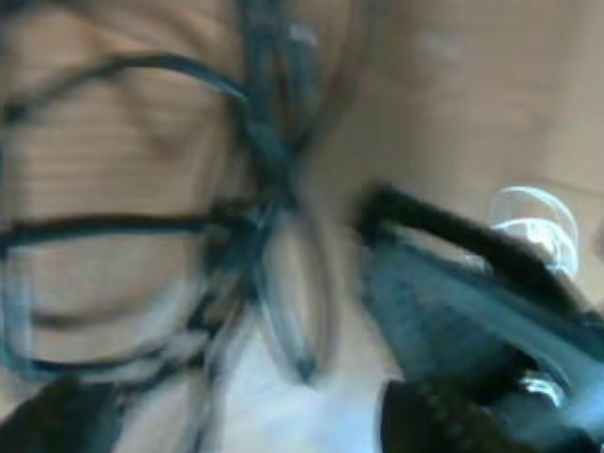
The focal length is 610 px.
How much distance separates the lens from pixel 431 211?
8.87 inches

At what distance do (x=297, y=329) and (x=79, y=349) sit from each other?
0.15m

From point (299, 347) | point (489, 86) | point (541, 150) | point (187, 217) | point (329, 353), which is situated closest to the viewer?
point (187, 217)

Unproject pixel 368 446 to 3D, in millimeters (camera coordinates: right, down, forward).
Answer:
(51, 175, 499)

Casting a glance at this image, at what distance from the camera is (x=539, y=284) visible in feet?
0.74

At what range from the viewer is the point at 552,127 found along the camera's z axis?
0.81m

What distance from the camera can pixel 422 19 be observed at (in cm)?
35.2

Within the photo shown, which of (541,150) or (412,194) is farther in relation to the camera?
(541,150)

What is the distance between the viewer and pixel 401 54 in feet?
1.12

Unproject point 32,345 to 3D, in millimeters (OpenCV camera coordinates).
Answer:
(-79, 35, 173)

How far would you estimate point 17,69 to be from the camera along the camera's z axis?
14.3 centimetres

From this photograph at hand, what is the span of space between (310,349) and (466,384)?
0.531ft

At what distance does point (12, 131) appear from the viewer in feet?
0.48

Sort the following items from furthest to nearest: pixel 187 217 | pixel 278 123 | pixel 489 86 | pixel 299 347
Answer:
pixel 489 86, pixel 299 347, pixel 278 123, pixel 187 217

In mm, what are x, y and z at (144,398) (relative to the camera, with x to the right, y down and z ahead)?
(-60, 65, 227)

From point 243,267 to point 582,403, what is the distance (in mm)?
136

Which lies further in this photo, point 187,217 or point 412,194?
point 412,194

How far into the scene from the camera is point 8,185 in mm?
150

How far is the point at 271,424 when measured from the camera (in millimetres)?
331

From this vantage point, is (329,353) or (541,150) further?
(541,150)

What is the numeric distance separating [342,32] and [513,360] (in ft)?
0.53

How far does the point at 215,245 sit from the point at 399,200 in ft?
0.24

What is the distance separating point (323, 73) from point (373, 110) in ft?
0.21
